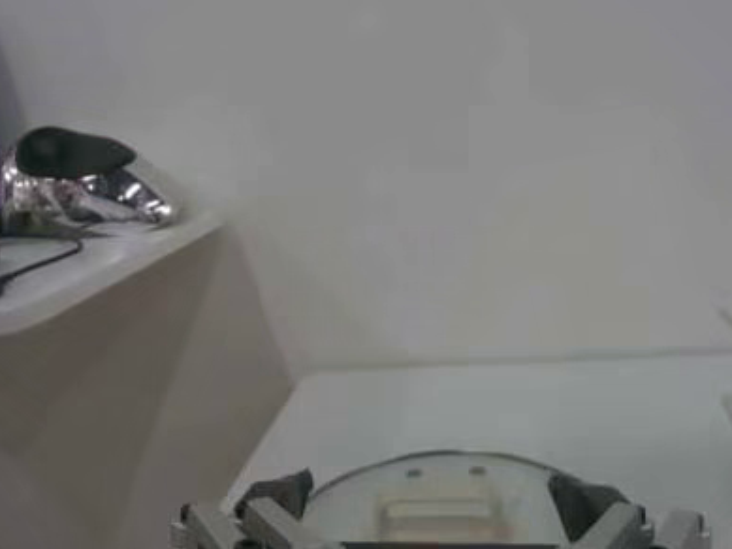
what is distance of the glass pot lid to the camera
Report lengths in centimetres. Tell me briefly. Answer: Looks like 40.5cm.
